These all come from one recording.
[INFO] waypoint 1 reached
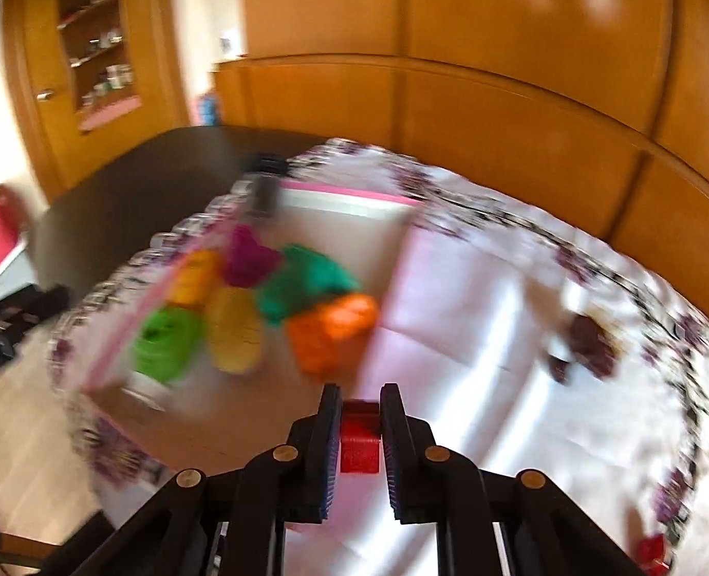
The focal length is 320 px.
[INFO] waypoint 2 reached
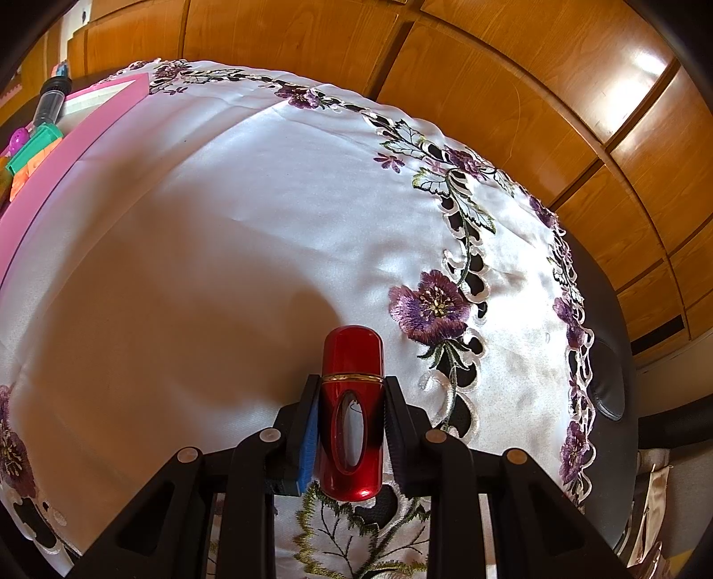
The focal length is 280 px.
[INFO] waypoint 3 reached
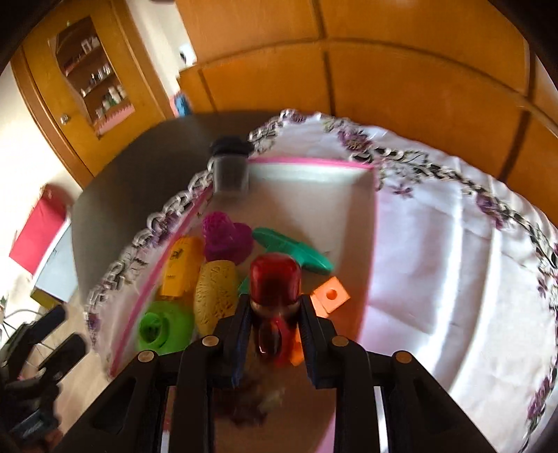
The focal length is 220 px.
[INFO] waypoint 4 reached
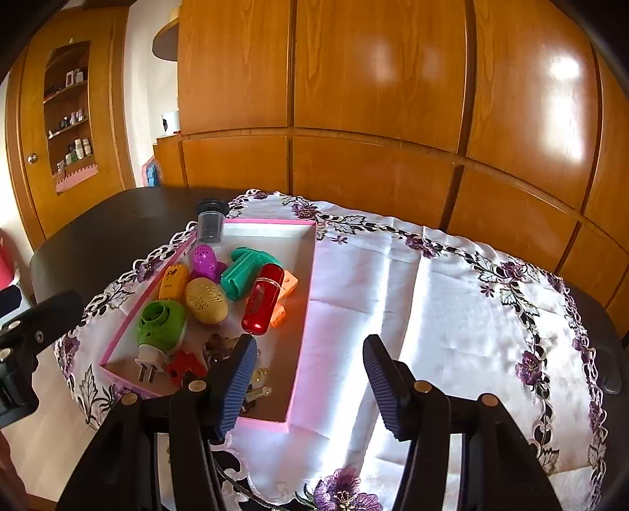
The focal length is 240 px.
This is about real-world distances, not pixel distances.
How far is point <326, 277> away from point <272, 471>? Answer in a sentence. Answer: A string stretched from point <326, 277> to point <272, 471> would measure 23.6 cm.
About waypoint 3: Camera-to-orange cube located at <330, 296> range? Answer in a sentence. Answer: The camera sees the orange cube located at <330, 296> at a depth of 14.7 cm.
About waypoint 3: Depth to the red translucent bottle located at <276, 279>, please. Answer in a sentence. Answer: Looking through the camera, the red translucent bottle located at <276, 279> is about 10.9 cm away.
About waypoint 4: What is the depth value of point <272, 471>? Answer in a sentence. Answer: The depth of point <272, 471> is 13.3 cm.
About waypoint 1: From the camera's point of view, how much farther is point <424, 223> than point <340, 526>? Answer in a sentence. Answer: The front-to-back separation from point <340, 526> back to point <424, 223> is 19.1 cm.
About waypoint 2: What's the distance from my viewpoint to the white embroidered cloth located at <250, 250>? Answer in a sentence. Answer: Seen from the camera, the white embroidered cloth located at <250, 250> lies at a depth of 14.1 cm.
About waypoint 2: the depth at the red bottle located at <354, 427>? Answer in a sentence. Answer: Measured from the camera, the red bottle located at <354, 427> is 9.6 cm away.
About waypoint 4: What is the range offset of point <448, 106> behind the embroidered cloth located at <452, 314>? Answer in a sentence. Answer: Point <448, 106> sits deeper in the scene than the embroidered cloth located at <452, 314>, by 5.8 cm.
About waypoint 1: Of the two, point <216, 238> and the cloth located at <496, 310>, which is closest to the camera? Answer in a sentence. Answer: Of the cloth located at <496, 310> and point <216, 238>, the one nearer the lens is the cloth located at <496, 310>.
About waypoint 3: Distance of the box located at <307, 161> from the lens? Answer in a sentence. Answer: In camera coordinates, the box located at <307, 161> has a depth of 23.7 cm.
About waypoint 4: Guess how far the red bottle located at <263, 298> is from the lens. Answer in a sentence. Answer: From where the picture was taken, the red bottle located at <263, 298> is about 22.3 cm away.
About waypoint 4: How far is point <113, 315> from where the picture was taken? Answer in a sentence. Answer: Measured from the camera, point <113, 315> is 24.3 cm away.
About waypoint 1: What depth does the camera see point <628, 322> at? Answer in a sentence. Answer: Point <628, 322> sits 24.6 cm from the camera.
